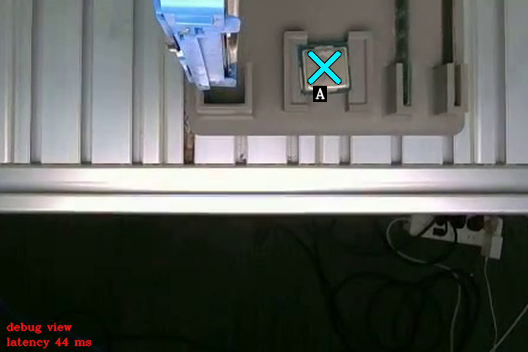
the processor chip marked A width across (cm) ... 3.5
